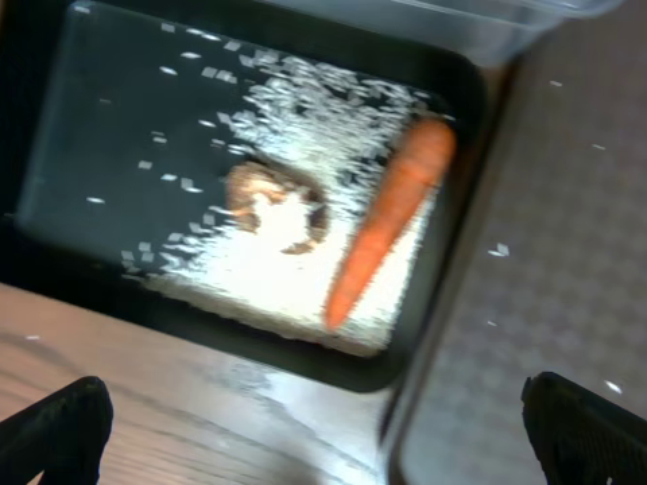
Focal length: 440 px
(1) how far ahead of the gripper tips is the carrot near [418, 163] along its axis
Spell it out.
Solution: six inches
(2) How far forward along the gripper's axis does the black tray near [53, 270] sit relative to the gripper's fingertips? Spell it out.
Solution: seven inches
(3) aim check on the carrot near [418, 163], tolerance 1.6 inches
(yes/no)
Solution: no
(4) How far apart sideways are the gripper tips and the black tray near [53, 270], and in what direction? Spell it out.
Solution: left seven inches
